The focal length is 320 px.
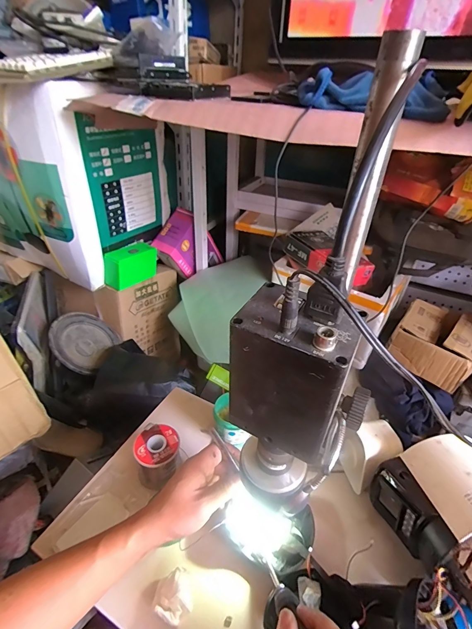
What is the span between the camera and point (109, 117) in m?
0.743

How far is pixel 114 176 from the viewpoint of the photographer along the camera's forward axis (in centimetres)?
82.4

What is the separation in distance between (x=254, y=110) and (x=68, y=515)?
2.209 feet

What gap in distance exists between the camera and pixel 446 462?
0.365m

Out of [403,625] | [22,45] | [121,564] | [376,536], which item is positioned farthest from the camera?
[22,45]

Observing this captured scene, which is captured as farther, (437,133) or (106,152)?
(106,152)

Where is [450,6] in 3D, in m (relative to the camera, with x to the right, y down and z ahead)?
(0.485, -0.697, 0.726)

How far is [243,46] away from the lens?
43.76 inches

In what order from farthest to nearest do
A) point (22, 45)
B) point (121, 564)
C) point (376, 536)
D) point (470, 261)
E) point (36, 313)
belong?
point (36, 313) → point (470, 261) → point (22, 45) → point (376, 536) → point (121, 564)

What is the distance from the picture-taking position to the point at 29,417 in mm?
679

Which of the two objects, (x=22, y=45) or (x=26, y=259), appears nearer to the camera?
(x=22, y=45)

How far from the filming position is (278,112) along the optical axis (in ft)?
1.714

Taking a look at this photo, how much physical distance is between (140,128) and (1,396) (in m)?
0.716

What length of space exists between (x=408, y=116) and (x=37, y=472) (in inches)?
42.71

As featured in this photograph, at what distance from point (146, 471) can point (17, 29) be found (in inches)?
35.67

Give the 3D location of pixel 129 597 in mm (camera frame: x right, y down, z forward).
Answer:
(-122, 325, 369)

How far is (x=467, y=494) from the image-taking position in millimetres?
331

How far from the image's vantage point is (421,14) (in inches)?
29.58

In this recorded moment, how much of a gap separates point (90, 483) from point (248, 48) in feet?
4.459

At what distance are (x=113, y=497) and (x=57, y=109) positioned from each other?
0.718 meters

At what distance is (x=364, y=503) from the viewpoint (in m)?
0.460

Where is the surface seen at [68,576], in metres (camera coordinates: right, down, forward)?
(-0.169, 0.264, 0.324)
